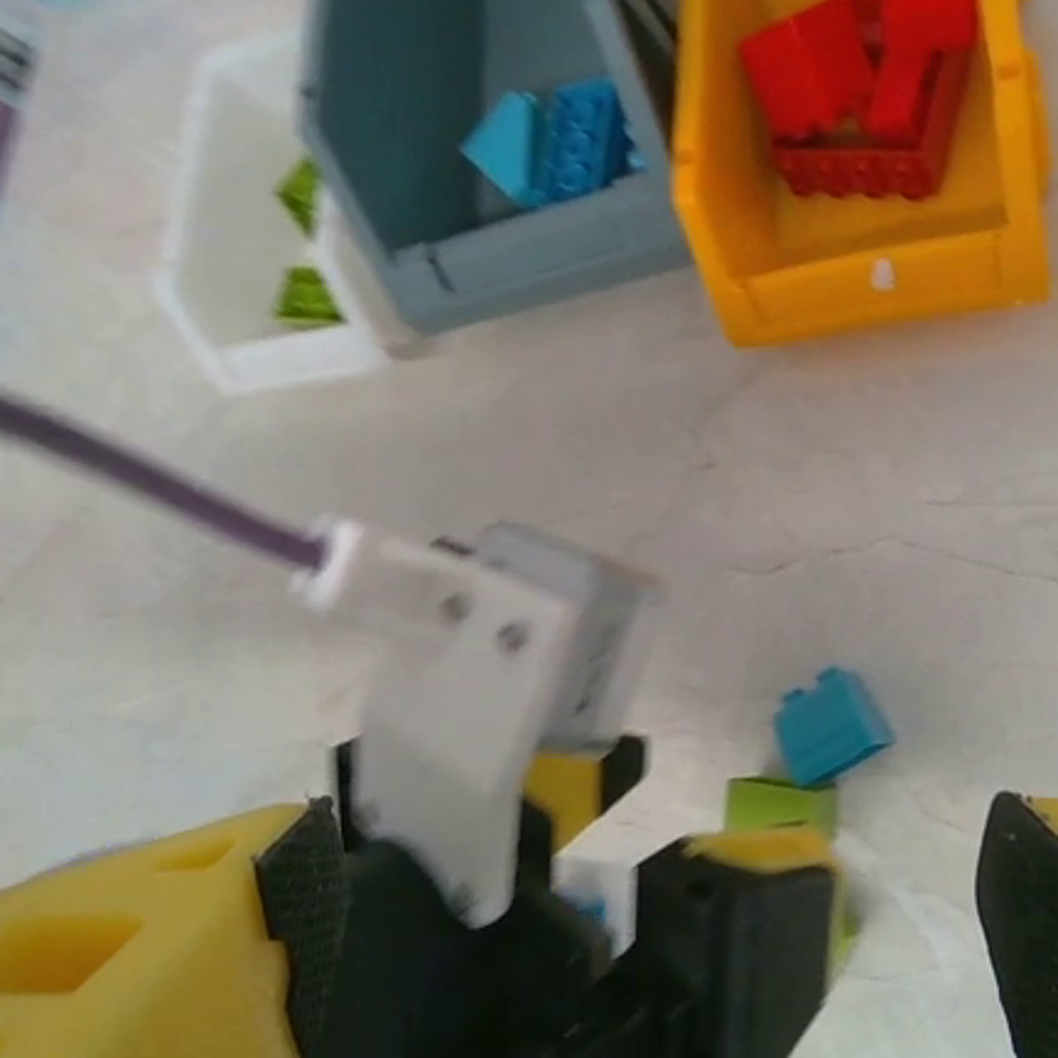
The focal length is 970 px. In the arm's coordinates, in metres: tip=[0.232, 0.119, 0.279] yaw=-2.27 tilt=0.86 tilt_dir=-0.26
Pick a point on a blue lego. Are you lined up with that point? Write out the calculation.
Blue lego: at (833, 727)
Spot straight below the gripper: (1010, 800)
Offset right in the image ≈ -0.051 m
Offset up in the image ≈ 0.024 m
Image right, in the arm's axes = (cos(yaw), sin(yaw)) = (cos(-2.27), sin(-2.27)) = (-0.644, -0.765)
Image up, in the arm's axes = (-sin(yaw), cos(yaw)) = (0.765, -0.644)
Move = offset right × image right + offset up × image up = -0.051 × (-0.644, -0.765) + 0.024 × (0.765, -0.644) = (0.051, 0.024) m
Target = tip + move = (0.232, 0.119) + (0.051, 0.024) = (0.283, 0.143) m
Length of the move = √(0.051² + 0.024²) = 0.056 m
Lined up (within 0.02 m)? 0.056 ≥ 0.02, so no
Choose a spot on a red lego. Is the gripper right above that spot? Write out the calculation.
Red lego: at (811, 72)
Spot straight below the gripper: (1010, 800)
Offset right in the image ≈ -0.034 m
Offset up in the image ≈ 0.261 m
Image right, in the arm's axes = (cos(yaw), sin(yaw)) = (cos(-2.27), sin(-2.27)) = (-0.644, -0.765)
Image up, in the arm's axes = (-sin(yaw), cos(yaw)) = (0.765, -0.644)
Move = offset right × image right + offset up × image up = -0.034 × (-0.644, -0.765) + 0.261 × (0.765, -0.644) = (0.222, -0.142) m
Target = tip + move = (0.232, 0.119) + (0.222, -0.142) = (0.454, -0.023) m
Length of the move = √(0.222² + (-0.142)²) = 0.264 m
Lined up (within 0.02 m)? 0.264 ≥ 0.02, so no
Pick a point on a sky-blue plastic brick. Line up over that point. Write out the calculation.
Sky-blue plastic brick: at (587, 138)
Spot straight below the gripper: (1010, 800)
Offset right in the image ≈ -0.148 m
Offset up in the image ≈ 0.290 m
Image right, in the arm's axes = (cos(yaw), sin(yaw)) = (cos(-2.27), sin(-2.27)) = (-0.644, -0.765)
Image up, in the arm's axes = (-sin(yaw), cos(yaw)) = (0.765, -0.644)
Move = offset right × image right + offset up × image up = -0.148 × (-0.644, -0.765) + 0.290 × (0.765, -0.644) = (0.317, -0.074) m
Target = tip + move = (0.232, 0.119) + (0.317, -0.074) = (0.549, 0.045) m
Length of the move = √(0.317² + (-0.074)²) = 0.326 m
Lined up before the move (within 0.02 m)? 0.326 ≥ 0.02, so no
